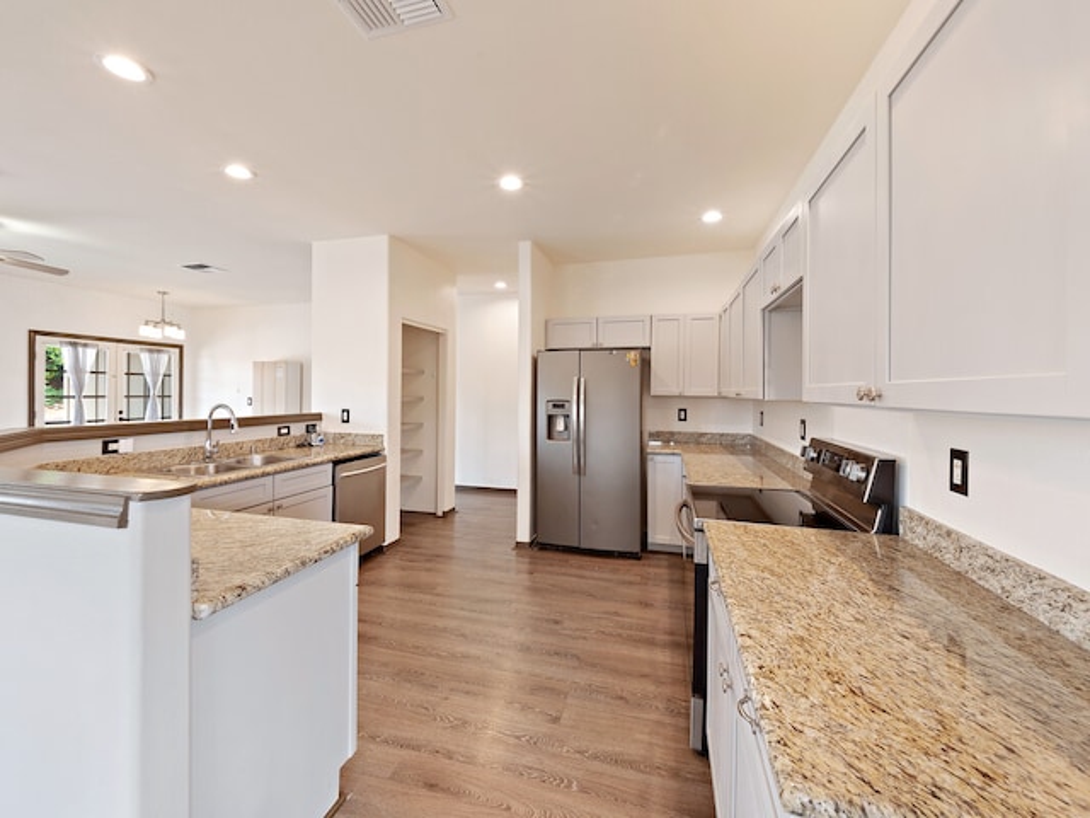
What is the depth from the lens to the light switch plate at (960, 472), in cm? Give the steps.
Edges: (959, 449), (958, 494)
Real span across the view: about 12.8 cm
Span in the image = sqrt((959 - 958)^2 + (494 - 449)^2) = 45 px
Focal length: about 450 px
Depth = focal length * real span / span in the image = 450 * 12.8 / 45 = 128.0 cm
